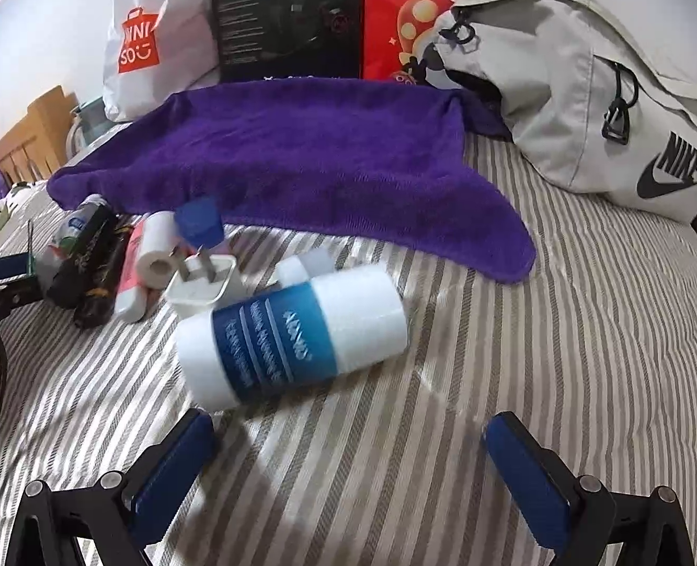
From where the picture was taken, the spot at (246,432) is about 4.1 inches away.
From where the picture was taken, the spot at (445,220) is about 5.7 inches away.
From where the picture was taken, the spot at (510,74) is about 7.7 inches away.
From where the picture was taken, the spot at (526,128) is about 8.9 inches away.
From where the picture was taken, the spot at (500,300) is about 5.6 inches away.
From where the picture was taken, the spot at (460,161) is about 6.5 inches away.
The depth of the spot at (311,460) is 3.8 inches.
